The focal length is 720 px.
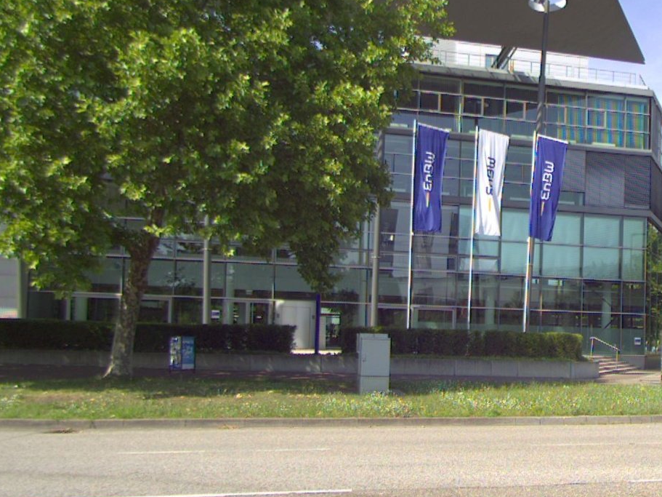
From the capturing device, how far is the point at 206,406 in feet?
44.4

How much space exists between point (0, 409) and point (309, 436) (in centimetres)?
580

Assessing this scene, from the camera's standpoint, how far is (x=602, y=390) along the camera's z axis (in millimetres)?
16076

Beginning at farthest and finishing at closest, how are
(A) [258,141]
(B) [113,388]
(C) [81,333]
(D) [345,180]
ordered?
1. (C) [81,333]
2. (D) [345,180]
3. (B) [113,388]
4. (A) [258,141]

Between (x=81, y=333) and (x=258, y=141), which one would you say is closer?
(x=258, y=141)

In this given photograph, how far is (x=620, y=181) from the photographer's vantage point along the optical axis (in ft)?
139

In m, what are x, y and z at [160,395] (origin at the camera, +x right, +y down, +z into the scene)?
(-3.32, 2.86, 15.11)

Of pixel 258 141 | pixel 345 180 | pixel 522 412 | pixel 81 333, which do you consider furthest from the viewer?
pixel 81 333

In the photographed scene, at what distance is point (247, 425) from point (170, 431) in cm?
127

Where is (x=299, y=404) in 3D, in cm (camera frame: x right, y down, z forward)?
(-56, 278, 1343)

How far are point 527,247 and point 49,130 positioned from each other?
2362cm

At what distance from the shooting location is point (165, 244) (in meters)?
47.5

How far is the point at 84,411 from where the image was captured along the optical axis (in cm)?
1317

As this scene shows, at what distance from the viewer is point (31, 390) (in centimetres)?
1667

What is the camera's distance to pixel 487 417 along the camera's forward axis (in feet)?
42.9

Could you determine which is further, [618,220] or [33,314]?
[618,220]

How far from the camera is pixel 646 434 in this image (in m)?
10.1

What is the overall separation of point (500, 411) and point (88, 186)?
9.99 m

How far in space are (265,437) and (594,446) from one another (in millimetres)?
4710

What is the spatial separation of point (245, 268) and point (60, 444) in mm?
37557

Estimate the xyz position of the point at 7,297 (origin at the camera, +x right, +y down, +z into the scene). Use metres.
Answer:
(-15.60, 2.47, 39.36)

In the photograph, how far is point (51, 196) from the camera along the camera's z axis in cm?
1578

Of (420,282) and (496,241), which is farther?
(420,282)
